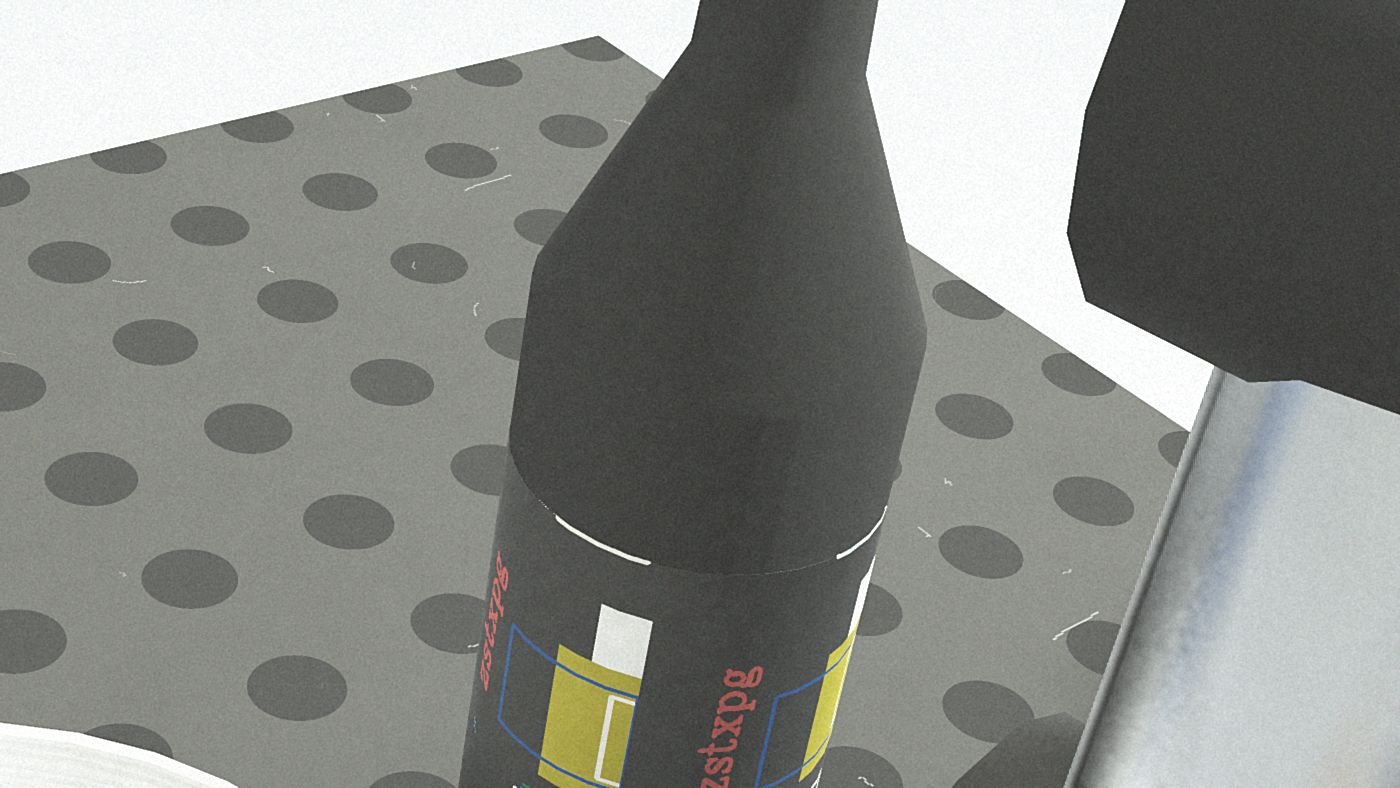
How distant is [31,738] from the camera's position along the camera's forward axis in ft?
1.72

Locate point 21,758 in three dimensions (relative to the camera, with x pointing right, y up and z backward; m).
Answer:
(-0.142, -0.076, -0.525)

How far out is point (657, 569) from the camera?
0.47 metres

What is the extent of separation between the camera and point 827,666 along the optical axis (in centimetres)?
49.7

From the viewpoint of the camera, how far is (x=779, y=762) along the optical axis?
0.50 metres

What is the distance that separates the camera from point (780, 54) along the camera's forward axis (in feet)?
1.42

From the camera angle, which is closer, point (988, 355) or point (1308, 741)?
point (1308, 741)

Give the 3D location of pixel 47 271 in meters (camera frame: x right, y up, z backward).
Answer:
(-0.205, 0.038, -0.788)

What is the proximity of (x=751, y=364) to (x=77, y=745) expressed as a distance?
0.586 feet

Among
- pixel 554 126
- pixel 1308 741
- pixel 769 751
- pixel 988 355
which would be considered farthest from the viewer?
pixel 554 126

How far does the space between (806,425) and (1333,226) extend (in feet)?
0.72

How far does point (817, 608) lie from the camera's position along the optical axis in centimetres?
48.1

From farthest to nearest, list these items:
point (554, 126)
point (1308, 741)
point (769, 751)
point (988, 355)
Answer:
point (554, 126) → point (988, 355) → point (769, 751) → point (1308, 741)

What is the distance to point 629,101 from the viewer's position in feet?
3.11

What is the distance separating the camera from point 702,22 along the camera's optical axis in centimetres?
43.9

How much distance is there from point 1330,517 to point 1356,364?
0.02 meters

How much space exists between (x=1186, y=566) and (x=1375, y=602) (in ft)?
0.08

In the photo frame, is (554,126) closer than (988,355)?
No

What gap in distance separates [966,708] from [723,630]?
0.22 m

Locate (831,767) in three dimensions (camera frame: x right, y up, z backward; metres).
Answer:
(0.034, -0.097, -0.653)

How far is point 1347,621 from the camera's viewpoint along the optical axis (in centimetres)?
25.7

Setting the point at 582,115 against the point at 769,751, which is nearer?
the point at 769,751

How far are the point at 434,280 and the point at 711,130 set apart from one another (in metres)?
0.39
